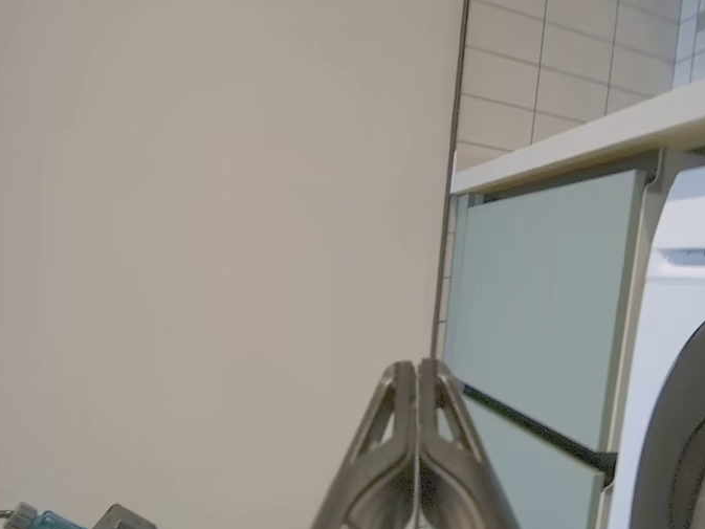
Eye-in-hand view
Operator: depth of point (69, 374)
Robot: 102.0 cm.
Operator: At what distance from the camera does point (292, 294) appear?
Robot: 110.3 cm.
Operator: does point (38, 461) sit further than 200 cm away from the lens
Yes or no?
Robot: No.
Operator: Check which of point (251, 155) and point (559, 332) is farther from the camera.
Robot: Point (251, 155).
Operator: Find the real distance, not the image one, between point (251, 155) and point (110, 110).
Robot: 26.2 cm.
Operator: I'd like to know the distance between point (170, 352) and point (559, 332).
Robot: 74.5 cm.
